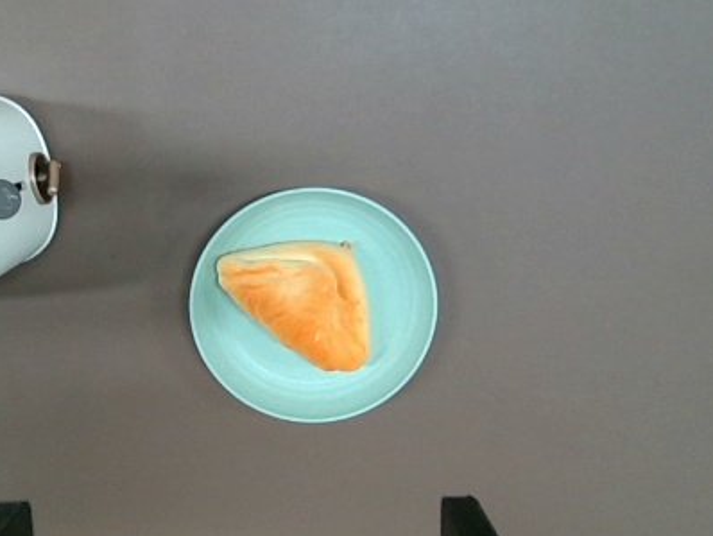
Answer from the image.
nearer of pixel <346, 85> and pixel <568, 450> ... Pixel <346, 85>
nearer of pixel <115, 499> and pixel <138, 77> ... Pixel <138, 77>
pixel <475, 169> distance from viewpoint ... 0.56 m
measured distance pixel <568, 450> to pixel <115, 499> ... 0.41 m
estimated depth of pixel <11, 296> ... 0.56 m
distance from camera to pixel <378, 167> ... 0.55 m
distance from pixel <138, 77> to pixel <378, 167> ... 0.20 m
